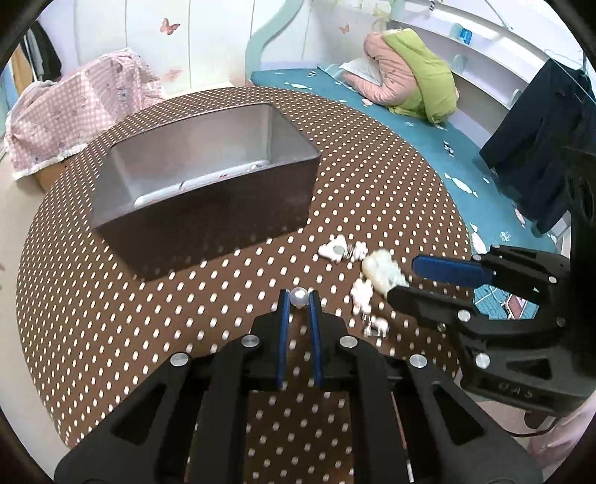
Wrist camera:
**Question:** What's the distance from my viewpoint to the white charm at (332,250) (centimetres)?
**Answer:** Approximately 16.7 centimeters

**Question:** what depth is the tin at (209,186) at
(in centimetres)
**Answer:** Approximately 10.8 centimeters

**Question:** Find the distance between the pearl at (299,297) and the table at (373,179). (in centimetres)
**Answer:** Approximately 16.3 centimeters

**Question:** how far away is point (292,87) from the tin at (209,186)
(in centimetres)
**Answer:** Approximately 129.6 centimeters

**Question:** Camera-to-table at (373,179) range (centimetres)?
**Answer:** Approximately 23.2 centimeters

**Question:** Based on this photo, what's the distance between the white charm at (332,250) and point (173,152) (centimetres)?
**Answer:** Approximately 15.9 centimeters

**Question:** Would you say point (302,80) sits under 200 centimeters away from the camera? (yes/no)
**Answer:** Yes

